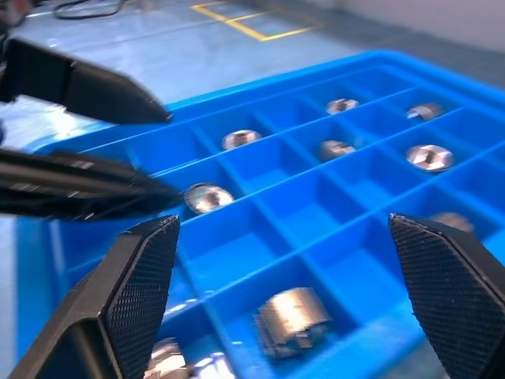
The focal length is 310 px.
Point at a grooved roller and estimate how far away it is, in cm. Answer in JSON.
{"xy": [293, 317], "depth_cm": 14.8}
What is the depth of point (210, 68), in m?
0.472
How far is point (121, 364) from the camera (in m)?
0.061
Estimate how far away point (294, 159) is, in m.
0.246
